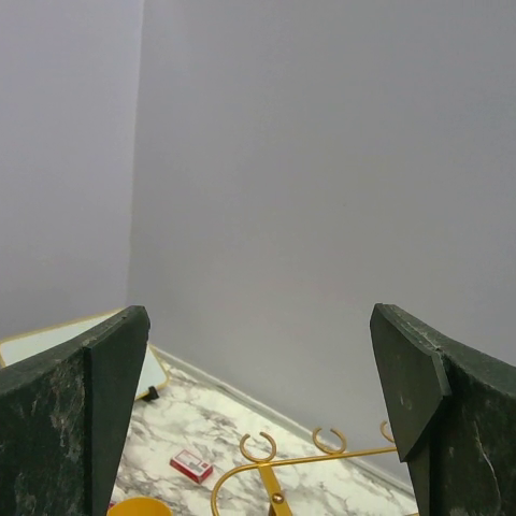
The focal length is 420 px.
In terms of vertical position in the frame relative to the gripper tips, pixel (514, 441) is further down.
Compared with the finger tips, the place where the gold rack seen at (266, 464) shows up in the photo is lower.
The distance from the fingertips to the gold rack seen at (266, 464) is 275 mm.
